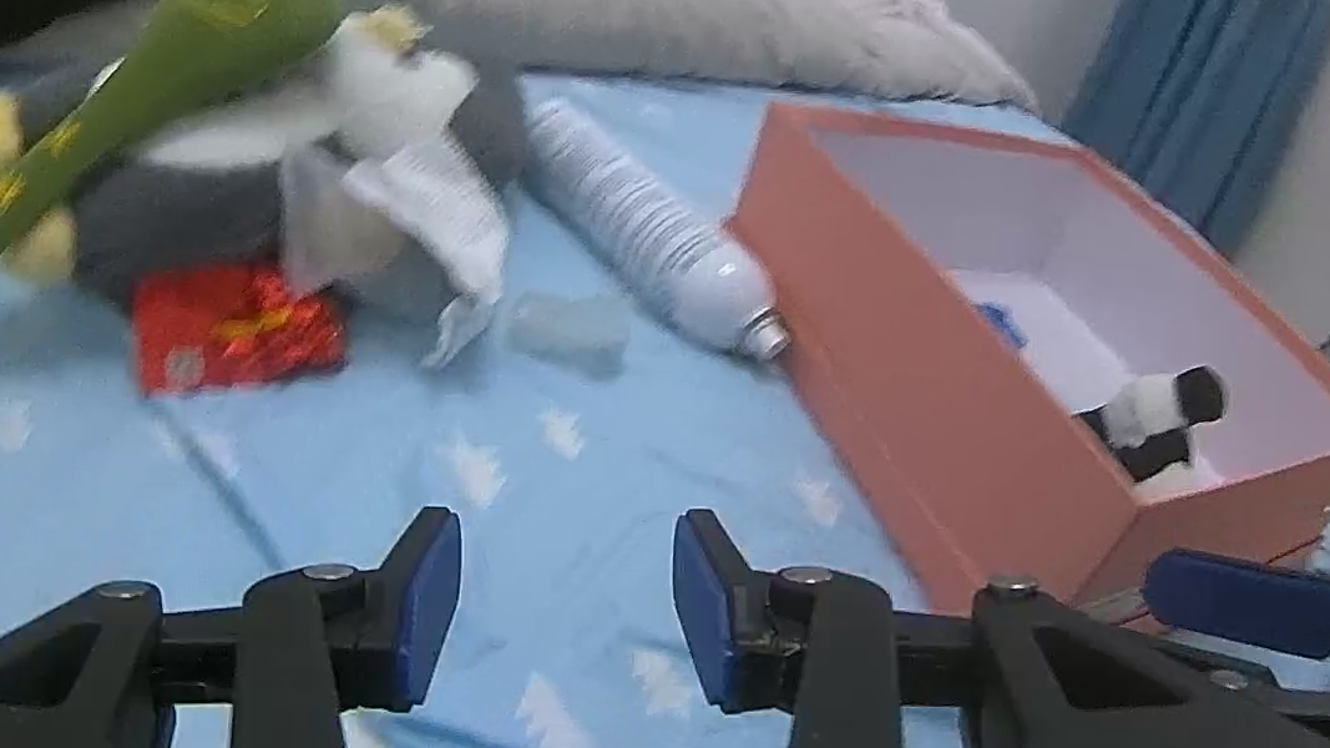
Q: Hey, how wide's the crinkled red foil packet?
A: For the crinkled red foil packet, the width is 57 mm.
